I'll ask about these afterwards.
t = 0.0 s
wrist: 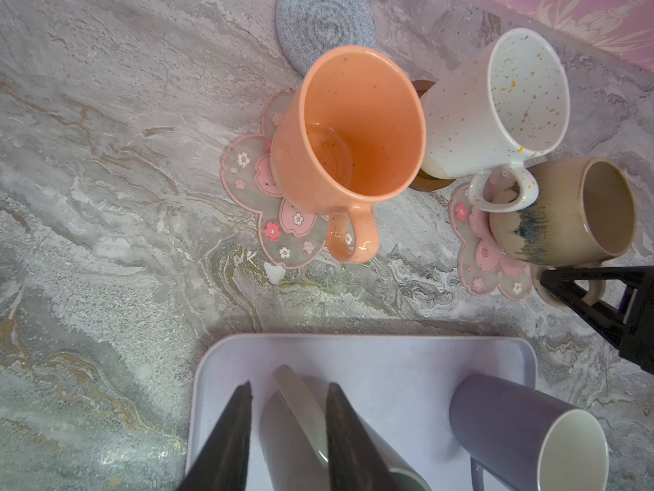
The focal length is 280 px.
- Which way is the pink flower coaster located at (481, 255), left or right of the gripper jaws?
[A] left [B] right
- [B]
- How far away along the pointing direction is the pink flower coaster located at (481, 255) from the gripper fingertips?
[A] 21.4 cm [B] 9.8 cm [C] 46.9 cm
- [A]
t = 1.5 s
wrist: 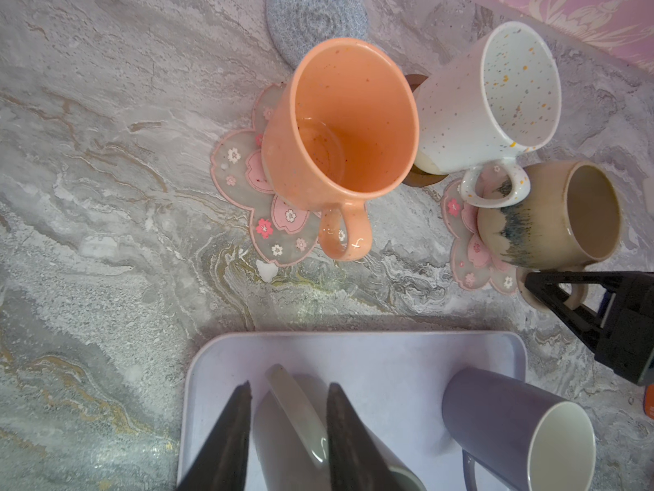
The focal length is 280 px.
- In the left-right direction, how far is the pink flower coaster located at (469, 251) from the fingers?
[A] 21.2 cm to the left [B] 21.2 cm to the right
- [B]
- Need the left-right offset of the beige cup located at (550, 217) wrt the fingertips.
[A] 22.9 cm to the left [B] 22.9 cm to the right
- [B]
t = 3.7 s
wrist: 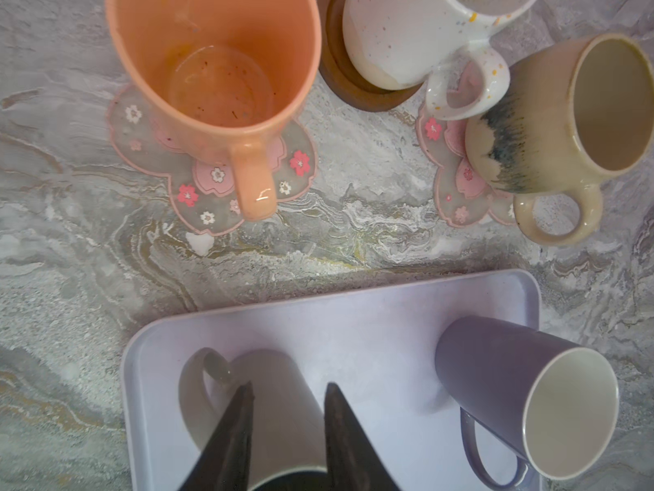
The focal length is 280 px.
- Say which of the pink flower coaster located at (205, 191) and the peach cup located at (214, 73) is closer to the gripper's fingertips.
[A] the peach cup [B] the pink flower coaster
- [B]
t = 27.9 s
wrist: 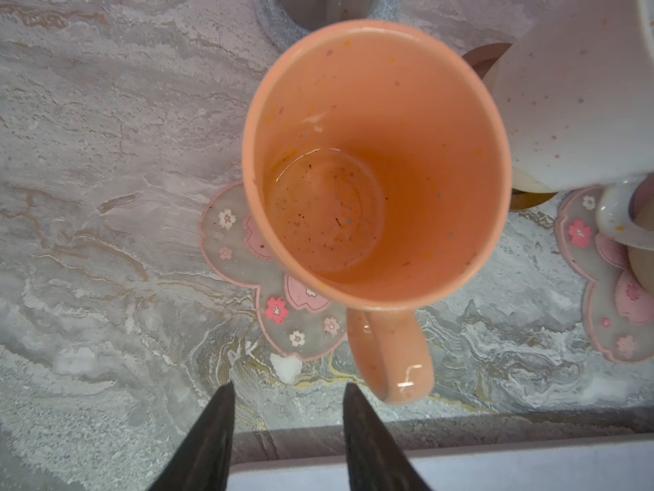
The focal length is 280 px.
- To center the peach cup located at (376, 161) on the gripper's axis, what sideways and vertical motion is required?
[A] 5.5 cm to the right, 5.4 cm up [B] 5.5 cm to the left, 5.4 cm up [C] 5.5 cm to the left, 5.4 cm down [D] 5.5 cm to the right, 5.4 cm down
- [A]
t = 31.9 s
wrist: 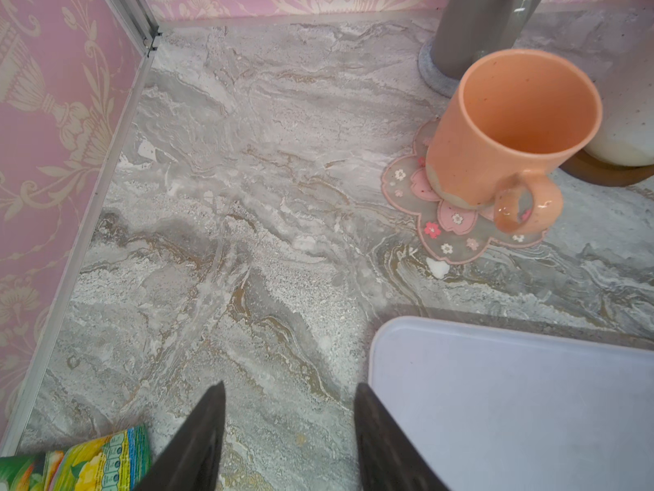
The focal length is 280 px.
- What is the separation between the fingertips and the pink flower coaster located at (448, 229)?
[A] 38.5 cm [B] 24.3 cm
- [B]
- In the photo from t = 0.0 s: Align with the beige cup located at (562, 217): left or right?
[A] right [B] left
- [A]
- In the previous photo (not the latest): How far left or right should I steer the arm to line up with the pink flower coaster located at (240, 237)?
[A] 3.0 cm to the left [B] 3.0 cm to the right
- [A]
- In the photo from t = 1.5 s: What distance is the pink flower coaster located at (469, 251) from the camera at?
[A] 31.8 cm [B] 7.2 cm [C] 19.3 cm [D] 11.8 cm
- [A]
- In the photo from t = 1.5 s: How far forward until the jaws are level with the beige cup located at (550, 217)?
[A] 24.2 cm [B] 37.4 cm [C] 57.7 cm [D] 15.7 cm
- [D]
